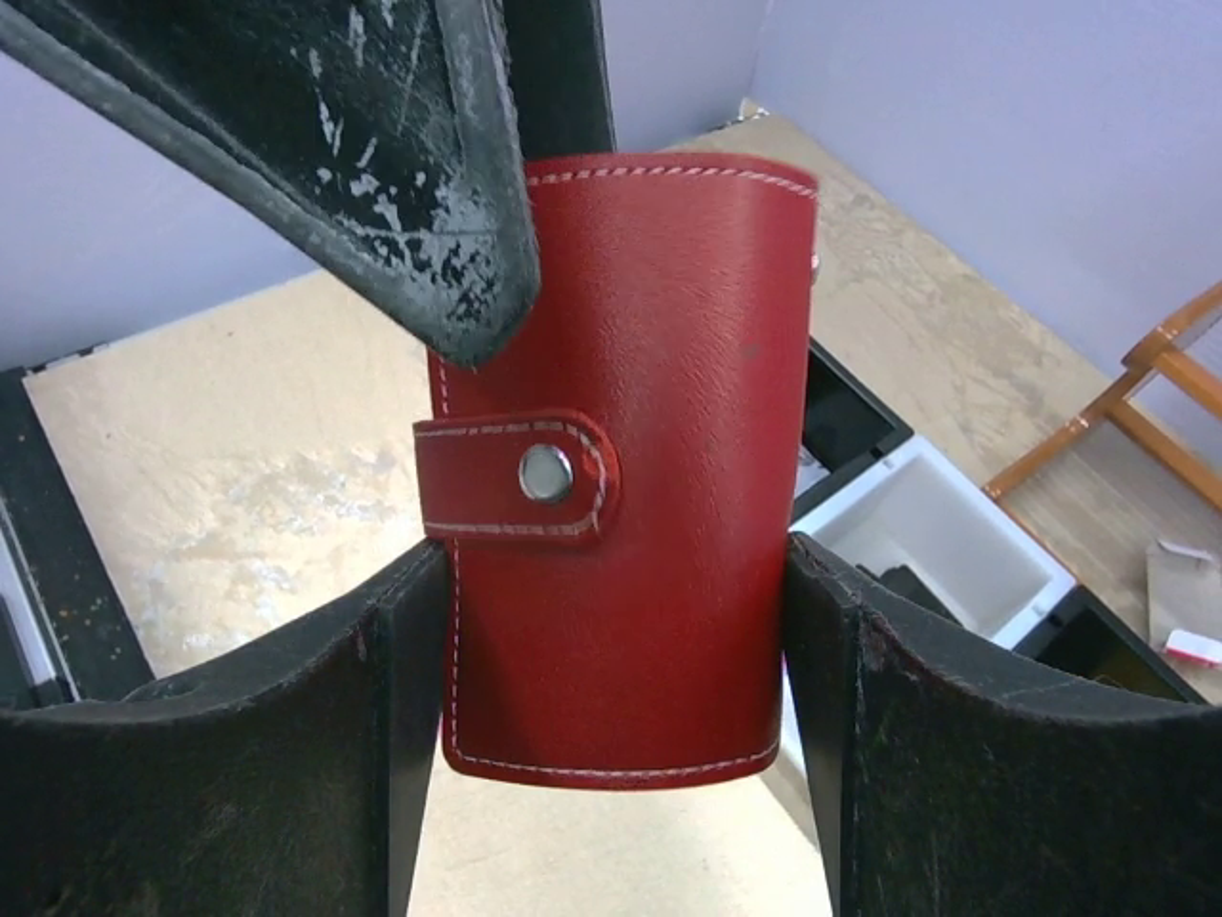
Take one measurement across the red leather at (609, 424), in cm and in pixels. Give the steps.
True size ≈ 9.9 cm
Edge pixels: (587, 786), (627, 155)
Size in pixels = sqrt((627 - 587)^2 + (786 - 155)^2) = 632 px
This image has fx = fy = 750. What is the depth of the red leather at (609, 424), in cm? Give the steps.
Distance from the camera = focal length * true size / size in pixels = 750 * 9.9 / 632 = 11.7 cm
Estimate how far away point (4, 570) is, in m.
0.420
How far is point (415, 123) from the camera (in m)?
0.073
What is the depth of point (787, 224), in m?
0.123
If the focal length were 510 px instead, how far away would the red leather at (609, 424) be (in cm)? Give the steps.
Distance from the camera = focal length * true size / size in pixels = 510 * 9.9 / 632 = 8.0 cm
